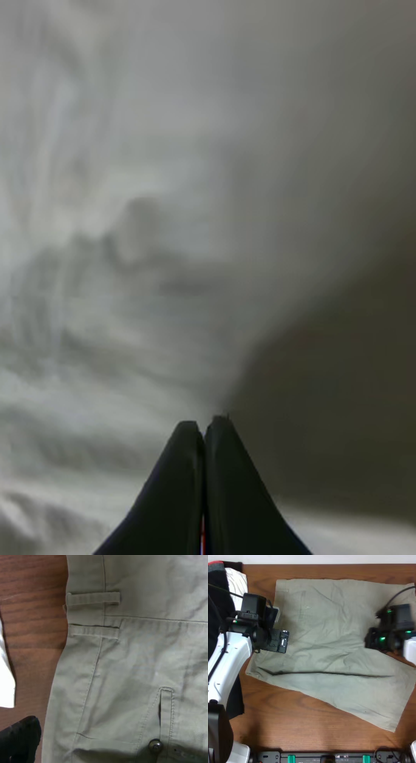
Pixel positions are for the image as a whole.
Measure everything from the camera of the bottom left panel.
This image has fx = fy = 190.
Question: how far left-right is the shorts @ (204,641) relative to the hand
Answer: right 3.2 in

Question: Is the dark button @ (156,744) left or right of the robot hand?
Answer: right

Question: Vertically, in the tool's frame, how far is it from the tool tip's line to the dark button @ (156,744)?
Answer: down 4.2 in

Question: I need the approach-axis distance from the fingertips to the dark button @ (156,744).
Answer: approximately 3.0 in

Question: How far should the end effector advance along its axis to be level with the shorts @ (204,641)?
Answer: approximately 4.7 in

